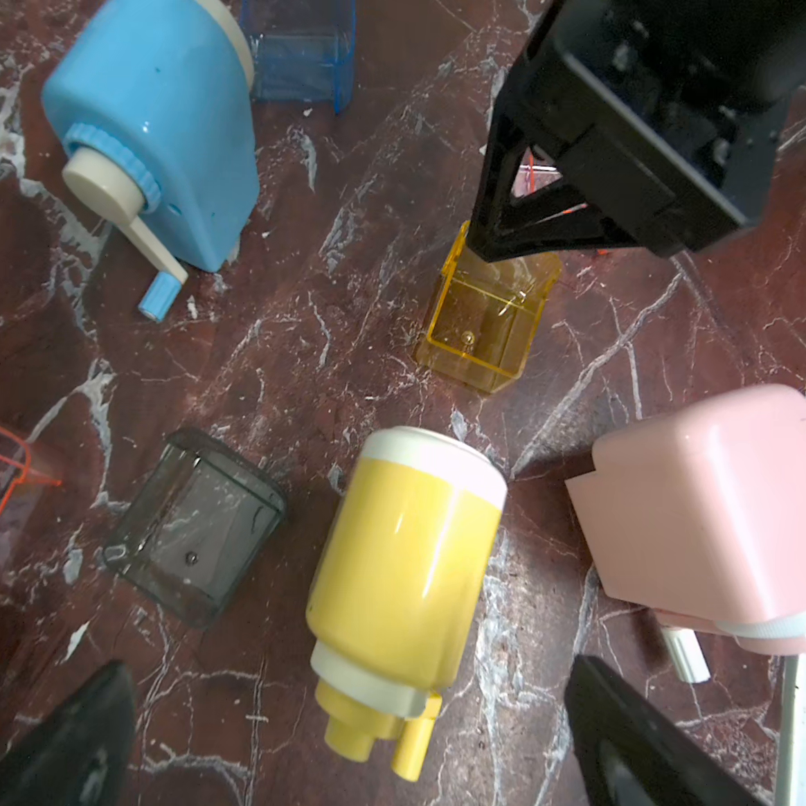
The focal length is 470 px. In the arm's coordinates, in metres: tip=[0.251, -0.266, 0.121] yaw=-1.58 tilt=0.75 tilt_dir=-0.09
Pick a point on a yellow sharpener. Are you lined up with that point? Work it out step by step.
Yellow sharpener: pixel (406, 568)
Going straight down, the gripper lands at: (344, 647)
Error right in the image ≈ 0.017 m
Error up in the image ≈ 0.018 m
Image right, in the arm's axes = (cos(yaw), sin(yaw)) = (cos(-1.58), sin(-1.58)) = (-0.009, -1.000)
Image up, in the arm's axes = (-sin(yaw), cos(yaw)) = (1.000, -0.009)
Move = error right × image right + error up × image up = 0.017 × (-0.009, -1.000) + 0.018 × (1.000, -0.009) = (0.018, -0.017) m
New position = tip + move = (0.251, -0.266) + (0.018, -0.017) = (0.269, -0.283) m
Length of the move = √(0.018² + (-0.017)²) = 0.025 m
Lined up (within 0.02 m)? 0.025 ≥ 0.02, so no
